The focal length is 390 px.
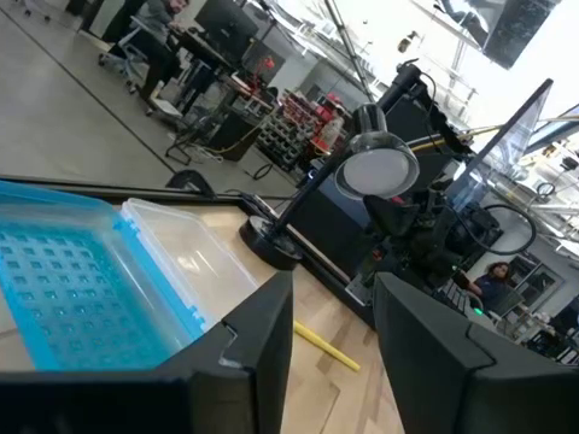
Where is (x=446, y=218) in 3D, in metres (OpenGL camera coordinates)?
(0.251, -0.003, -0.616)

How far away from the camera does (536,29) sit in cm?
295.4

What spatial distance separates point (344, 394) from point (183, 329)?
0.222 metres

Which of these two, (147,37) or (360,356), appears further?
(147,37)

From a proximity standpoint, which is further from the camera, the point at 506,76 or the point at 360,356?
the point at 506,76

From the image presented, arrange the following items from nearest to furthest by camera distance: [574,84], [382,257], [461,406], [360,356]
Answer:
1. [461,406]
2. [360,356]
3. [382,257]
4. [574,84]

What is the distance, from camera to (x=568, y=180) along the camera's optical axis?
3.884 meters

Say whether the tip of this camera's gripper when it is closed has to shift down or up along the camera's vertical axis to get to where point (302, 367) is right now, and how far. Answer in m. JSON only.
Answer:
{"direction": "down", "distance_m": 0.152}

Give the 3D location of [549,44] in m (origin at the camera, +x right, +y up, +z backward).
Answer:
(2.128, 1.417, -3.125)

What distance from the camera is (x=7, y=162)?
69.75 inches

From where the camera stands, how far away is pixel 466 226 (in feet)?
1.996

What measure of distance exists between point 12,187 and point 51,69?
10.352 feet

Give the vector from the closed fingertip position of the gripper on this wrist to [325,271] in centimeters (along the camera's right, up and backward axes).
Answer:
(5.4, -8.3, -62.2)

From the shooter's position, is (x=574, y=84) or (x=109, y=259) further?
(x=574, y=84)

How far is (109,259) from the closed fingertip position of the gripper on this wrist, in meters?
0.298

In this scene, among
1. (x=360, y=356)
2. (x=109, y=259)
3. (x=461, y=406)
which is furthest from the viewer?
(x=360, y=356)

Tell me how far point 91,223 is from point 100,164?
6.881ft

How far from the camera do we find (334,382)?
460mm

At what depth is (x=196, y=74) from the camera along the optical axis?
11.619 ft

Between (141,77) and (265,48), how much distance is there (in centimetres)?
120.7

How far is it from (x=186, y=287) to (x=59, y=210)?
0.448 feet

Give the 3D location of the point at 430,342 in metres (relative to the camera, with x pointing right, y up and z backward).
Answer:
(0.026, -0.023, -0.070)

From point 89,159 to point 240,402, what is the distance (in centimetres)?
246.6

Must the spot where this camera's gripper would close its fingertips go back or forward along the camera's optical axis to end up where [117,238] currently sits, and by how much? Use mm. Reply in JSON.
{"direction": "forward", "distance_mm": 274}

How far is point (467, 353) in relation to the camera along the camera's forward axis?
0.062 metres

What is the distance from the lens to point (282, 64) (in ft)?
13.060

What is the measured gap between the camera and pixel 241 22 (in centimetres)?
348.9
